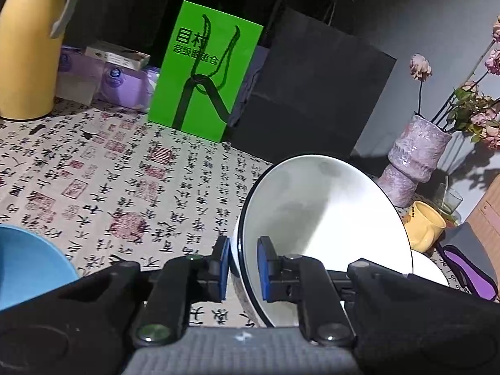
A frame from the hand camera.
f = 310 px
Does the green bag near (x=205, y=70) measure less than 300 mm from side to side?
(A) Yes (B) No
(A)
